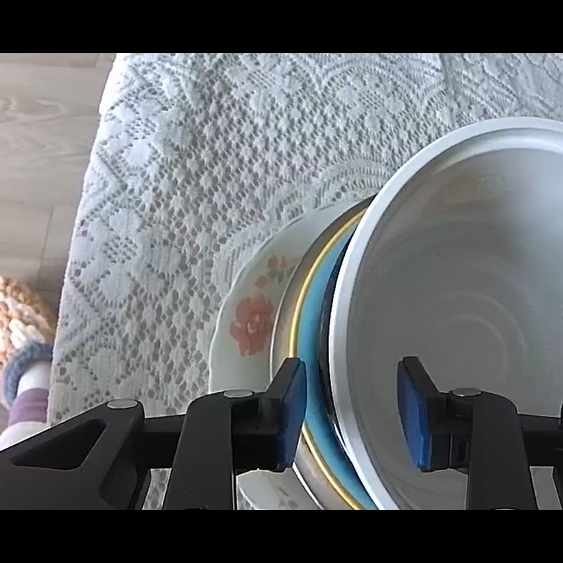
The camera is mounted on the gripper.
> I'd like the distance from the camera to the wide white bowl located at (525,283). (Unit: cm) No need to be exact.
18 cm.
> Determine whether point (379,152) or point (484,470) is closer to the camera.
Point (484,470).
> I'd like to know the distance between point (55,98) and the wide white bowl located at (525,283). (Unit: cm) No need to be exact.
80 cm.
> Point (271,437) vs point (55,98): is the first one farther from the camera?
No.
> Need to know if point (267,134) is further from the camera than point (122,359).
Yes.
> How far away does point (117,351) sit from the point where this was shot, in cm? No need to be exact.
25 cm.
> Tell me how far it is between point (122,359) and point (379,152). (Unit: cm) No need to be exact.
20 cm.
